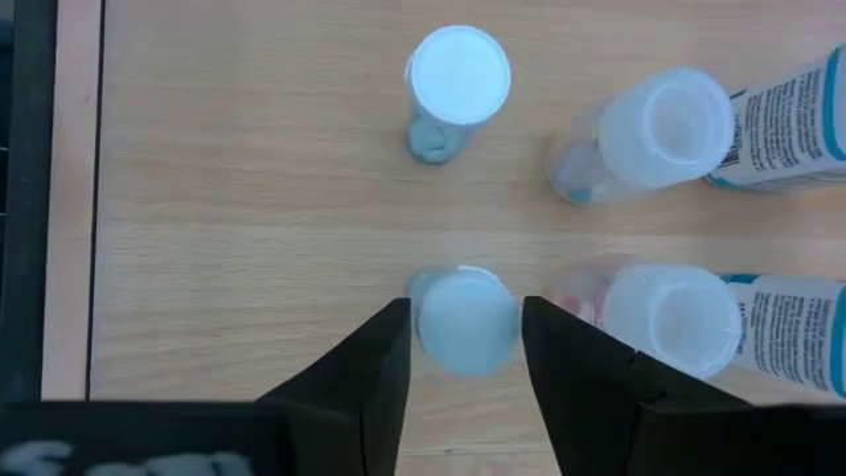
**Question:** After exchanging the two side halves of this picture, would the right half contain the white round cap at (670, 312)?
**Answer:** No.

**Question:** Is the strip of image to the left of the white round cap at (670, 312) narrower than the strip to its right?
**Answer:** No.

